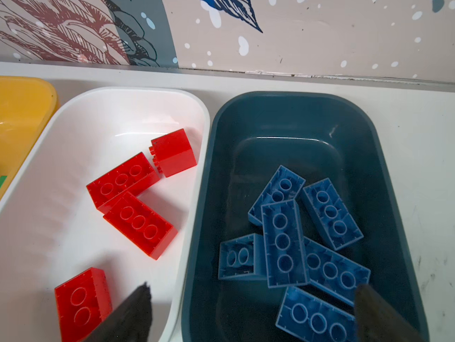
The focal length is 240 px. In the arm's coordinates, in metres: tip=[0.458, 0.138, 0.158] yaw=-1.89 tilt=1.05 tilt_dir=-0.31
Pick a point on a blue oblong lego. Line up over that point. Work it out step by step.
Blue oblong lego: pixel (309, 318)
Spot straight below the gripper: (254, 313)
Gap right in the picture ≈ 0.046 m
Gap up in the picture ≈ -0.004 m
Picture right, in the arm's axes = (cos(yaw), sin(yaw)) = (cos(-1.89), sin(-1.89)) = (-0.314, -0.949)
Picture up, in the arm's axes = (-sin(yaw), cos(yaw)) = (0.949, -0.314)
Move = gap right · picture right + gap up · picture up = 0.046 · (-0.314, -0.949) + (-0.004) · (0.949, -0.314) = (-0.018, -0.042) m
Target = tip + move = (0.458, 0.138) + (-0.018, -0.042) = (0.440, 0.096) m
Length of the move = √((-0.018)² + (-0.042)²) = 0.046 m
Lined up before moving (within 0.02 m)? 0.046 ≥ 0.02, so no
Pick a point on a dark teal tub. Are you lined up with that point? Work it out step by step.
Dark teal tub: pixel (309, 132)
Spot straight below the gripper: (254, 313)
Gap right in the picture ≈ 0.071 m
Gap up in the picture ≈ 0.179 m
Picture right, in the arm's axes = (cos(yaw), sin(yaw)) = (cos(-1.89), sin(-1.89)) = (-0.314, -0.949)
Picture up, in the arm's axes = (-sin(yaw), cos(yaw)) = (0.949, -0.314)
Move = gap right · picture right + gap up · picture up = 0.071 · (-0.314, -0.949) + 0.179 · (0.949, -0.314) = (0.148, -0.124) m
Target = tip + move = (0.458, 0.138) + (0.148, -0.124) = (0.606, 0.014) m
Length of the move = √(0.148² + (-0.124)²) = 0.193 m
Lined up (within 0.02 m)? 0.193 ≥ 0.02, so no
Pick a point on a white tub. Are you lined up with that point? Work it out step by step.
White tub: pixel (47, 236)
Spot straight below the gripper: (254, 313)
Gap right in the picture ≈ -0.202 m
Gap up in the picture ≈ 0.062 m
Picture right, in the arm's axes = (cos(yaw), sin(yaw)) = (cos(-1.89), sin(-1.89)) = (-0.314, -0.949)
Picture up, in the arm's axes = (-sin(yaw), cos(yaw)) = (0.949, -0.314)
Move = gap right · picture right + gap up · picture up = -0.202 · (-0.314, -0.949) + 0.062 · (0.949, -0.314) = (0.122, 0.172) m
Target = tip + move = (0.458, 0.138) + (0.122, 0.172) = (0.580, 0.310) m
Length of the move = √(0.122² + 0.172²) = 0.211 m
Lined up (within 0.02 m)? 0.211 ≥ 0.02, so no
